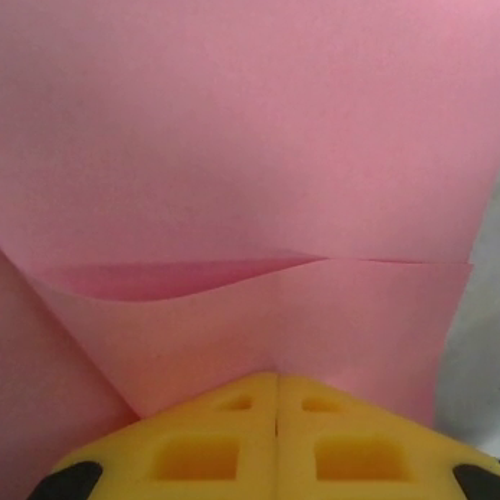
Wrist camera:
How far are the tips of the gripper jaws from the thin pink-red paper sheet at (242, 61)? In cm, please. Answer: 5.6 cm
